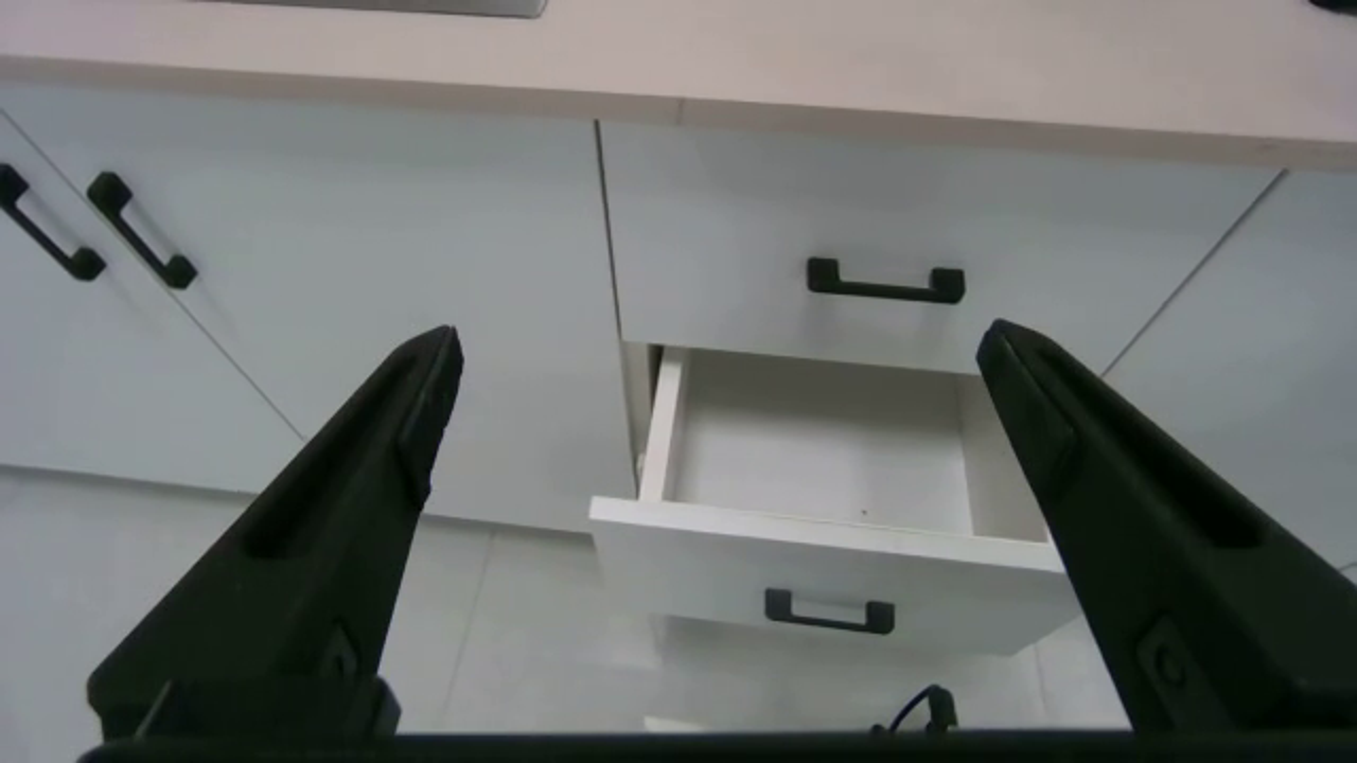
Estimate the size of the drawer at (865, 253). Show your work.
True size ≈ 34.5 cm
Edges: (614, 235), (1185, 276)
Apparent size = √((1185 − 614)² + (276 − 235)²) = 572 px
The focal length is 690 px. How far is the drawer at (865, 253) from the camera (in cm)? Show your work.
Distance = focal length × true size / apparent size = 690 × 34.5 / 572 = 41.6 cm
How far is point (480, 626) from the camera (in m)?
1.008
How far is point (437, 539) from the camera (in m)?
1.079
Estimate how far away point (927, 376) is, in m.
0.807
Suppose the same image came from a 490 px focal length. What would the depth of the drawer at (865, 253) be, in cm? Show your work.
Distance = focal length × true size / apparent size = 490 × 34.5 / 572 = 29.6 cm
